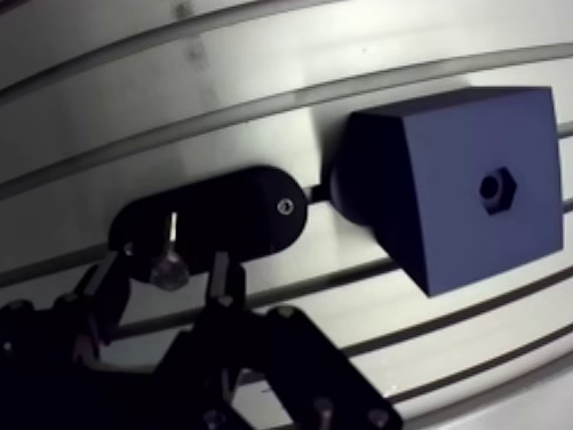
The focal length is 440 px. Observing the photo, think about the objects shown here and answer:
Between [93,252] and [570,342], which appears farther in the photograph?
[570,342]

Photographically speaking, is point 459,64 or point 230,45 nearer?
point 230,45

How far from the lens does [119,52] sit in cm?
20.3

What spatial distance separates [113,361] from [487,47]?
0.29 metres

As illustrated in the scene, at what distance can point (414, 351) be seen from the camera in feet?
0.86

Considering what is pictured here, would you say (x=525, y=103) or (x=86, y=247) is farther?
(x=86, y=247)

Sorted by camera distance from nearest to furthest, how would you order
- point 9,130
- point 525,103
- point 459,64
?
point 525,103, point 9,130, point 459,64

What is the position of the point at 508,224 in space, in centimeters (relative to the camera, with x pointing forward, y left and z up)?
(16.7, -9.3, -0.4)

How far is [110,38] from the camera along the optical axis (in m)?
0.19

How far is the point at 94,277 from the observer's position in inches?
5.64

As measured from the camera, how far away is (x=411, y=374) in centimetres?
26.6

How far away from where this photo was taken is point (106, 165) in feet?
0.69

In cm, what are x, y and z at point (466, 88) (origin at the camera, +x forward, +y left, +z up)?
(21.0, -9.5, 6.6)

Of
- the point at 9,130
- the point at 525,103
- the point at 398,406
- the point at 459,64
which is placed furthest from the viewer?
the point at 398,406

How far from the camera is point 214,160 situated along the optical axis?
21.8 cm

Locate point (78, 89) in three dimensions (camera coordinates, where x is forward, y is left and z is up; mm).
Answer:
(199, 105, 65)

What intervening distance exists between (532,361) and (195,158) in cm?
27.9

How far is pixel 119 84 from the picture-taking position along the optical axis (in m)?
0.20

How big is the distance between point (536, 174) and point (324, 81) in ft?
0.37

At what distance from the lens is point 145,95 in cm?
20.5

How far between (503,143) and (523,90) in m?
0.03

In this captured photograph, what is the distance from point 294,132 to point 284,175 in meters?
0.02

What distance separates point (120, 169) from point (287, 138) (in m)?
0.09
